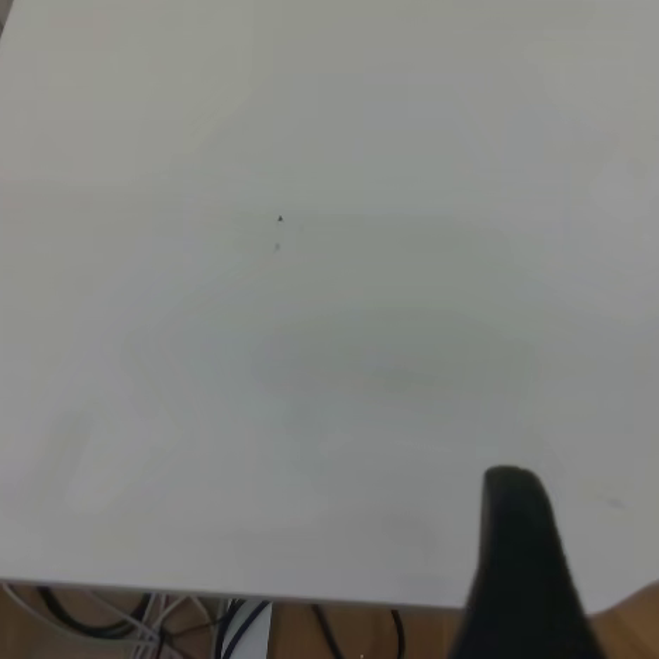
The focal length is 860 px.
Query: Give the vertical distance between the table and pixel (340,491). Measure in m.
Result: 0.000m
